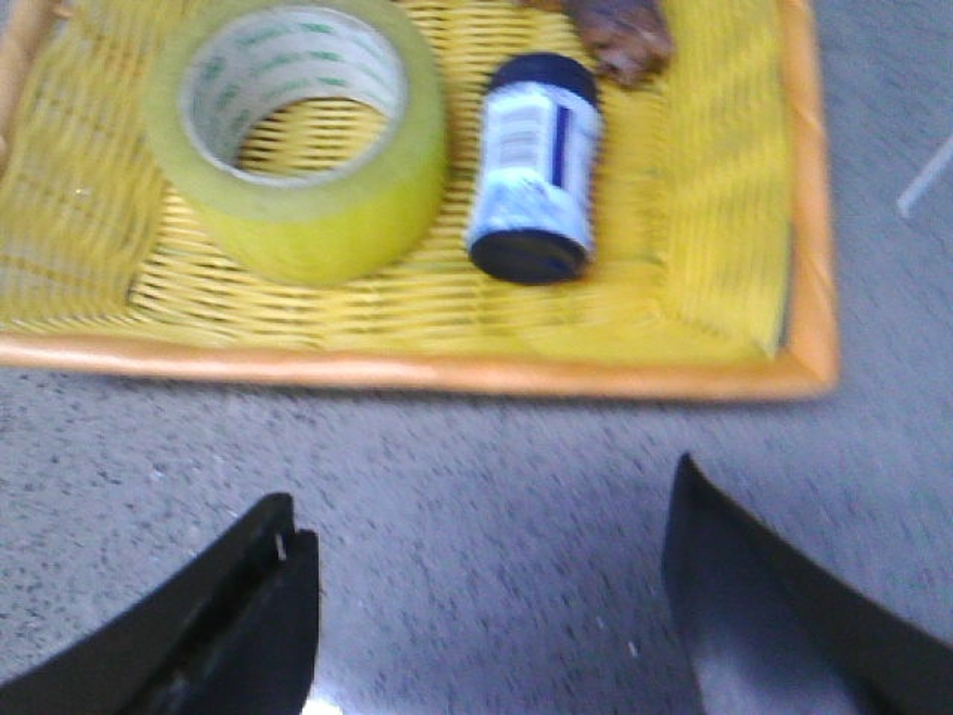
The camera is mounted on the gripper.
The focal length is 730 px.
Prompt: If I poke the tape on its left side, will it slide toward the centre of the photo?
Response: yes

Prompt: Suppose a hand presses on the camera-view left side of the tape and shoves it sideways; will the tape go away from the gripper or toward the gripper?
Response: toward the gripper

